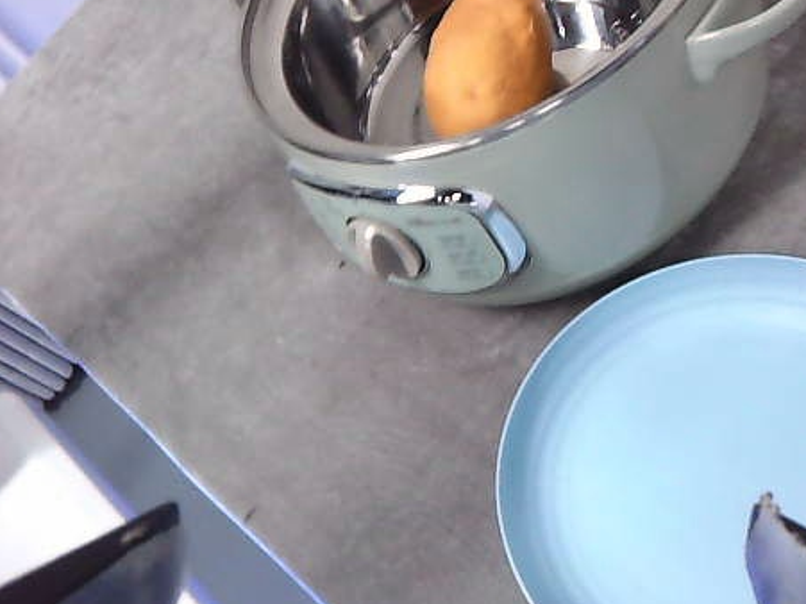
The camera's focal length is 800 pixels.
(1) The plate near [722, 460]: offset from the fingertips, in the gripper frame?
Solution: Right 4.4 in, down 3.6 in, forward 7.8 in.
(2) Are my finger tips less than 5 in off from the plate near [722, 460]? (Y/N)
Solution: N.
